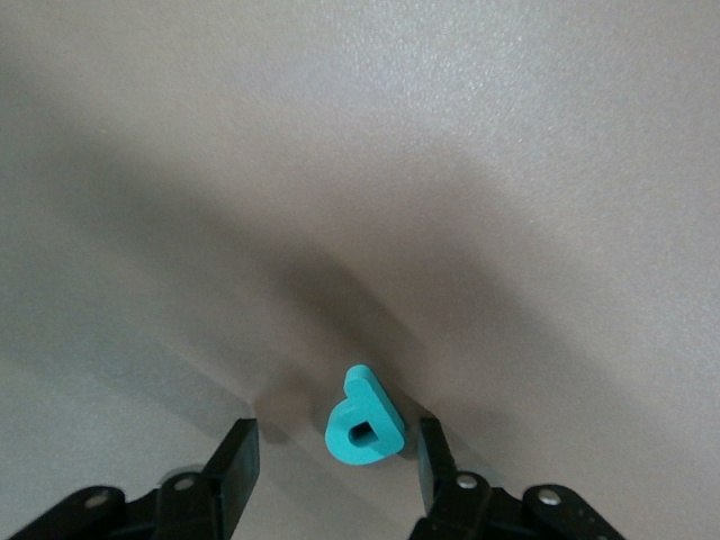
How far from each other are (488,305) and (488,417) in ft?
0.134

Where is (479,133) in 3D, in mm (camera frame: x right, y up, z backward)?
(33, 40, -122)

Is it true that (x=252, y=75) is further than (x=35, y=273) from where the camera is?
No

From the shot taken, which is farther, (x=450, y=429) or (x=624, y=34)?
(x=450, y=429)

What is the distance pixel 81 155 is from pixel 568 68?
143 millimetres

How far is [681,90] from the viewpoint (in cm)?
11.5

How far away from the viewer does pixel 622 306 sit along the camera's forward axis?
0.439 feet

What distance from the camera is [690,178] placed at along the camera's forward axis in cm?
12.2

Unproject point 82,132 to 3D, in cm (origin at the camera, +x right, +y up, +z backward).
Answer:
(-8.4, 4.3, -13.0)

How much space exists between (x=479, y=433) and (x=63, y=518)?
0.394 feet

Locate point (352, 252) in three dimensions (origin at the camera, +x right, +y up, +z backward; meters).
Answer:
(-0.003, 0.007, -0.135)

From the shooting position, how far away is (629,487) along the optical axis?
6.00 inches

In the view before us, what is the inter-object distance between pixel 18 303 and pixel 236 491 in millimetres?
99

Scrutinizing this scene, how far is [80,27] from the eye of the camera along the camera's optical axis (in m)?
0.122

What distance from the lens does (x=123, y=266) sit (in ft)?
0.464

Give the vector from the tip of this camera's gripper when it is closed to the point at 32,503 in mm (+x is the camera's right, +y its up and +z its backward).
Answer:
(-122, -29, -10)

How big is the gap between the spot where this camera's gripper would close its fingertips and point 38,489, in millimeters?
121

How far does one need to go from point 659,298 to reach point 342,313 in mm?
98

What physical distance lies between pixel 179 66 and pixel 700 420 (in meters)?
0.197

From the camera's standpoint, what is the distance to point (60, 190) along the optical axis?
5.33 inches

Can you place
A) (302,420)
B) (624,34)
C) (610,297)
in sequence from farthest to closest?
(302,420), (610,297), (624,34)

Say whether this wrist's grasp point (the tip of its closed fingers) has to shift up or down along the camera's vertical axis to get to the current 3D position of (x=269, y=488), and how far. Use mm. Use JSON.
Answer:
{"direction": "down", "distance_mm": 18}

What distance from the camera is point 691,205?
0.124 metres

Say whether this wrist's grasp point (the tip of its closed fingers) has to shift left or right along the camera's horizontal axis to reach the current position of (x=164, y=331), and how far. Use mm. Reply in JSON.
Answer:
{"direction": "left", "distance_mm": 57}

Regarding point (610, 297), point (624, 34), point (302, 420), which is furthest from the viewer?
point (302, 420)

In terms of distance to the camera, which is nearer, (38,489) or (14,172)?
(14,172)

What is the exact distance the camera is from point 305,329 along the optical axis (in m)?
0.143
